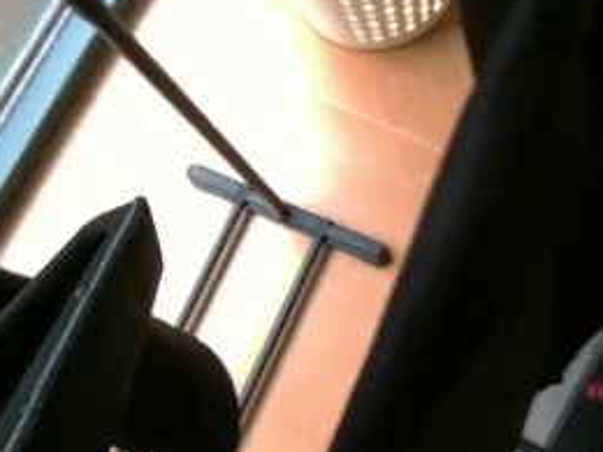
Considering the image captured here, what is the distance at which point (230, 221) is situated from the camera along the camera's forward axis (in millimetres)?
1403

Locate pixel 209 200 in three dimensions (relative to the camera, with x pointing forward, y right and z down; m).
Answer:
(1.429, -0.165, -0.047)

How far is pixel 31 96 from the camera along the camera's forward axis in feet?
4.83

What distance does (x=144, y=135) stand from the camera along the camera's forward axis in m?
1.49

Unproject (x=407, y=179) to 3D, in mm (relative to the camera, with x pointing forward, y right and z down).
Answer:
(1355, 194, -84)

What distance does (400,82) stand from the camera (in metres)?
1.41

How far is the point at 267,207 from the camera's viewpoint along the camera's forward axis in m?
1.40

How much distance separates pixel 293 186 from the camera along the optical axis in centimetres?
139.9

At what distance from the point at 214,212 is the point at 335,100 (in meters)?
0.31

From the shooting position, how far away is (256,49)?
1.49m

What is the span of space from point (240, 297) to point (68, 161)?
44.7cm

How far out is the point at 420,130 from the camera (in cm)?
137.2

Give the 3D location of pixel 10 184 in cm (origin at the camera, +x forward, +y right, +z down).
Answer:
(146.3, -53.3, -7.6)

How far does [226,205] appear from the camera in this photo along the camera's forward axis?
1421mm
